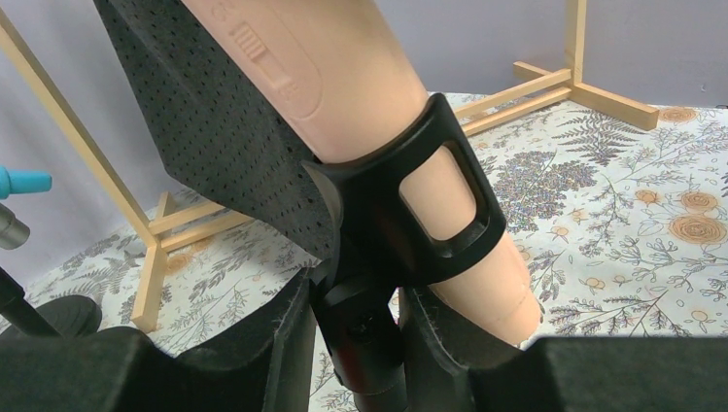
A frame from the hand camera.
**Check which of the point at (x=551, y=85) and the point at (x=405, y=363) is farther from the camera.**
The point at (x=551, y=85)

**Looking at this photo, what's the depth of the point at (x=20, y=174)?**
398 mm

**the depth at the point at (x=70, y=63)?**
547 mm

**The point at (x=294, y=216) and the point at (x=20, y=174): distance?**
275 mm

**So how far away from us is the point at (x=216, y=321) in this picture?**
399 mm

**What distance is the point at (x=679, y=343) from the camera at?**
34 mm

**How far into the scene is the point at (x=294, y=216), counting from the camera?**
356 mm

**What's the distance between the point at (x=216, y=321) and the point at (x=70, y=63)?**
408 mm

